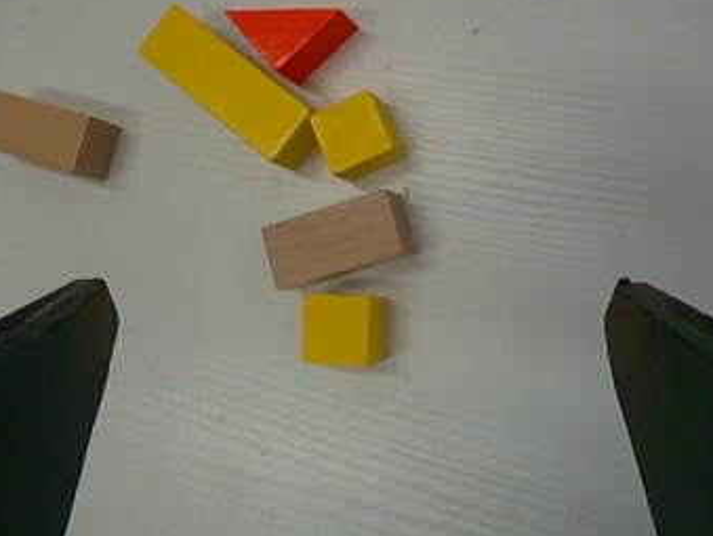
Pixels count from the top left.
Measured from the camera, the yellow cube seen at column 345, row 328 is 29.6 cm away.
Measured from the camera, the tan block seen at column 51, row 133 is 33.2 cm away.
Measured from the camera, the red wedge seen at column 293, row 34 is 30.3 cm away.
Measured from the camera, the spot at pixel column 690, row 347 is 11.1 cm away.
Measured from the camera, the spot at pixel column 102, row 452 is 34.8 cm away.
